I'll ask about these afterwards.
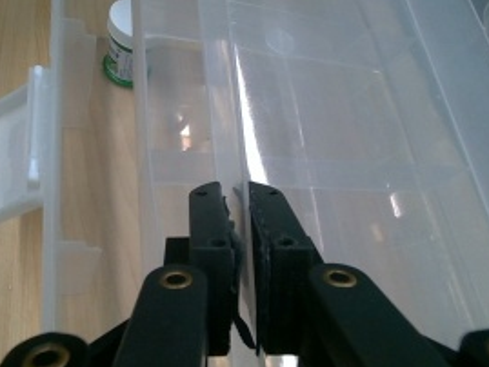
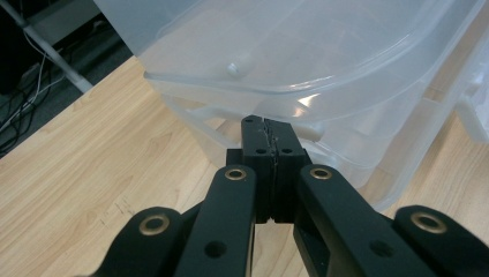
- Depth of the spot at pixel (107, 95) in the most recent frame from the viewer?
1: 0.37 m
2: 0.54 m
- 1
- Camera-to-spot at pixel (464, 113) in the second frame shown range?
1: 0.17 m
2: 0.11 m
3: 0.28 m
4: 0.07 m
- 1
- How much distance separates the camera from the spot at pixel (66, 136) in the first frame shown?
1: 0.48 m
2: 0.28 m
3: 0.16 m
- 2
